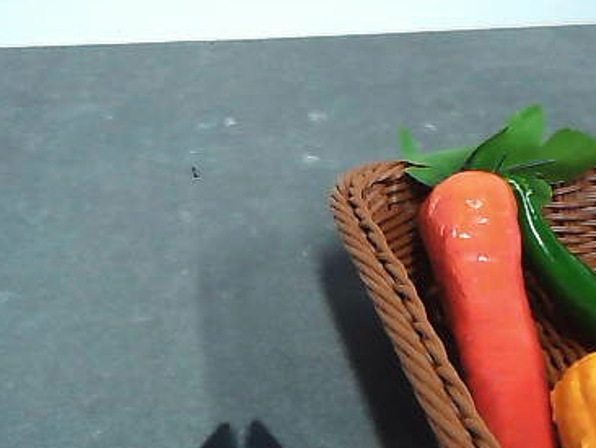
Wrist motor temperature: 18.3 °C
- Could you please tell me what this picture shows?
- It shows a brown woven basket holding a carrot, a green pepper-like item and other produce on a gray surface.
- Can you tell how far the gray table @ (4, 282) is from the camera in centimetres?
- 36 cm
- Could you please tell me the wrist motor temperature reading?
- 18.3 °C
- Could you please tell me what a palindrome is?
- A palindrome is a word or phrase that reads the same forwards and backwards, such as "level".
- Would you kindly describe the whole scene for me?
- A brown woven basket sits at the right side of a gray surface, with a white area beyond the far edge. Inside it are a shiny orange-red carrot with green leaves, a long green item like a chili pepper, and part of something yellow-orange. Two dark tips, probably the gripper's, show at the bottom, and the left side of the surface is mostly clear.
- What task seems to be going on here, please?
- Possibly picking or placing produce
